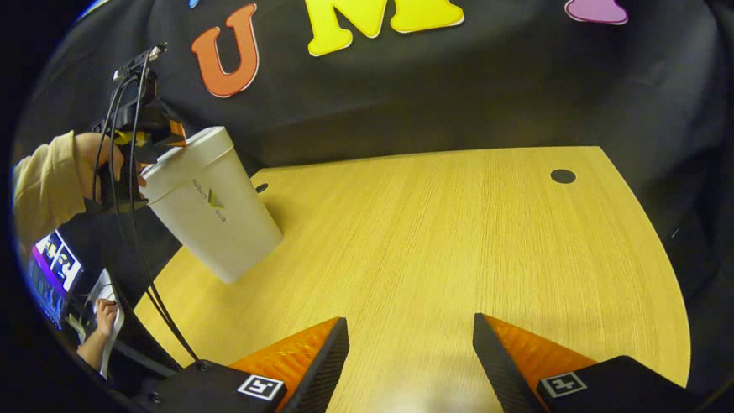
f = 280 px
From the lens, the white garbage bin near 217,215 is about 45 cm away.
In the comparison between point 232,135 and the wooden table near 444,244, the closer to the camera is the wooden table near 444,244.
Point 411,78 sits 52 cm from the camera.
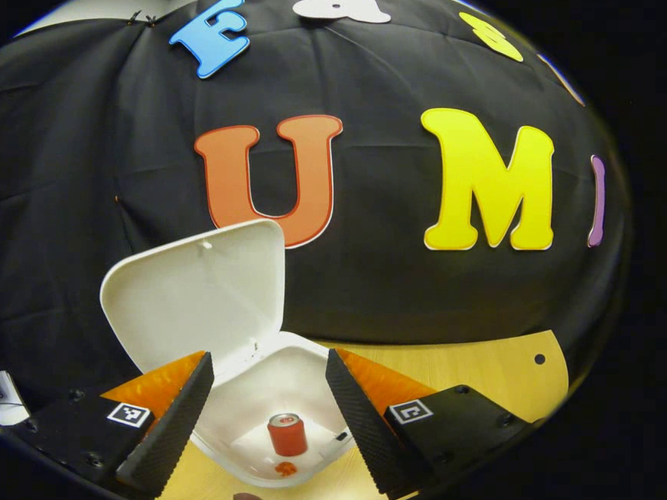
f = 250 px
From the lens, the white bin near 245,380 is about 24 cm away.
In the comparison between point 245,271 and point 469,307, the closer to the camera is point 245,271.
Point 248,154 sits 44 cm from the camera.
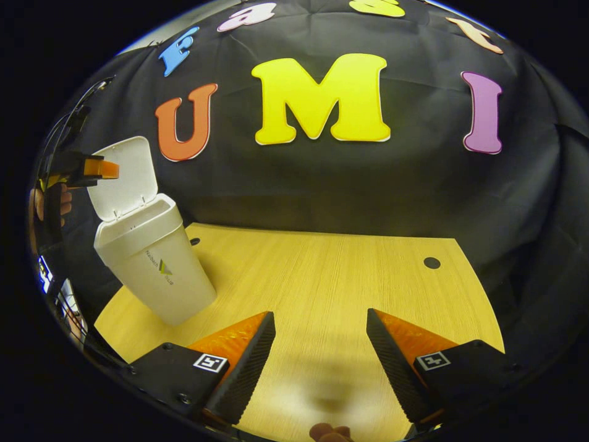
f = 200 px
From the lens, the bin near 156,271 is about 31 cm away.
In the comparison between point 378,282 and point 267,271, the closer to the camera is point 378,282.
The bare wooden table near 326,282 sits 48 cm from the camera.
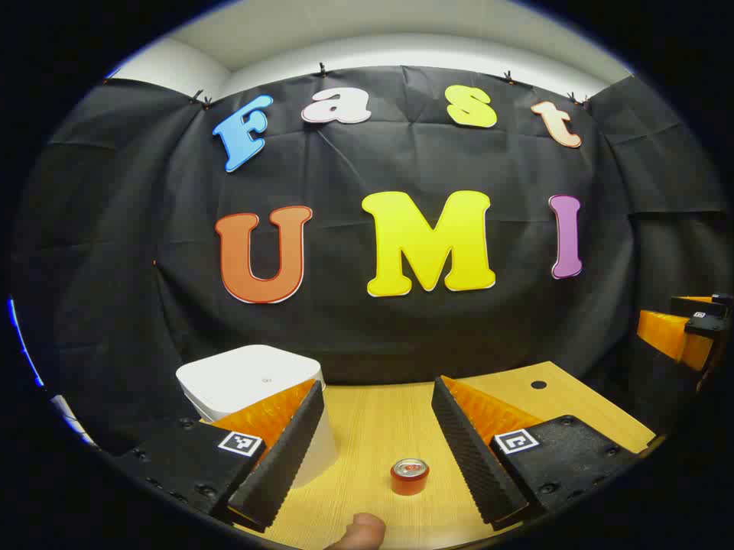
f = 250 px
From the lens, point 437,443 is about 41 cm away.
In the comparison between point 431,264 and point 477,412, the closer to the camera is point 477,412.
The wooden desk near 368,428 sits 49 cm from the camera.
